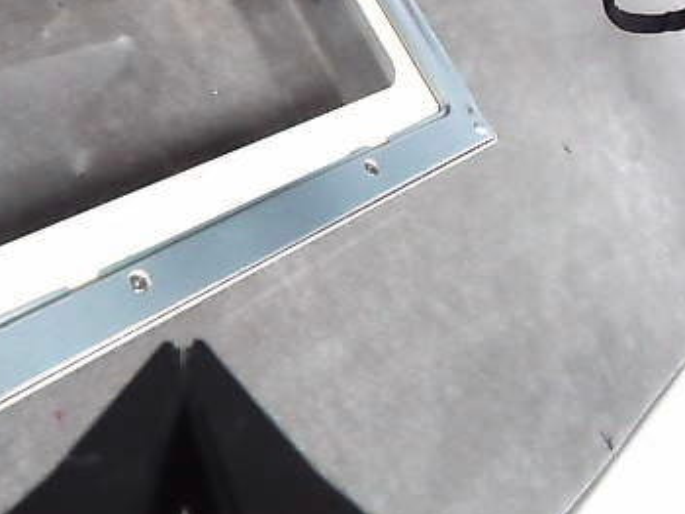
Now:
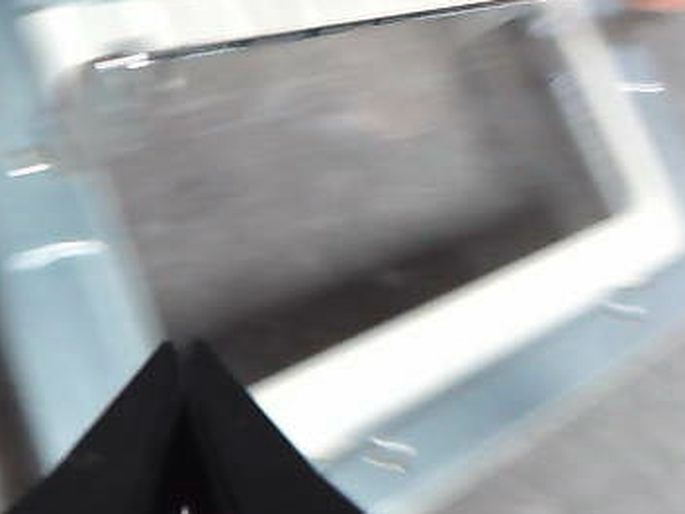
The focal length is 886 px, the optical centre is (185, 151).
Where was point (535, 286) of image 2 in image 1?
[279, 150]
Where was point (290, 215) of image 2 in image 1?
[75, 121]
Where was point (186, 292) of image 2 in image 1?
out of view
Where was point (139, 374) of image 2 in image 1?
on the gripper
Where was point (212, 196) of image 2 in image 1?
out of view
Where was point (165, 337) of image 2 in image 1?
out of view
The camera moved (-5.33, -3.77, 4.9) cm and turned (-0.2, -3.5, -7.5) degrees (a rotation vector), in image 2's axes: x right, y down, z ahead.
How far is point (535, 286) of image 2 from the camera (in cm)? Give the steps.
Match in image 1: (279, 150)
Lens distortion: small
Without the rotation = (279, 150) rotated by (0.2, 3.5, 7.5) degrees = (334, 163)
Shift in x = 334 - 535 = -201 px
Pixels from centre = 334 - 185 = 149 px
Depth = (focal length * move right - pixels from centre * move ahead) / shift = (886 * (-5.33) - 149 * 4.9) / (-201) = (-4722.38 - 730.1) / (-201) = -5452.48 / (-201) = 27.1 cm
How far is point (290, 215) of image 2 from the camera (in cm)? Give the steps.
Match in image 1: (75, 121)
Lens distortion: small
Without the rotation = (75, 121) rotated by (0.2, 3.5, 7.5) degrees = (134, 108)
Shift in x = 134 - 290 = -156 px
Pixels from centre = 134 - 185 = -51 px
Depth = (focal length * move right - pixels from centre * move ahead) / shift = (886 * (-5.33) - (-51) * 4.9) / (-156) = (-4722.38 - (-249.9)) / (-156) = -4472.48 / (-156) = 28.7 cm
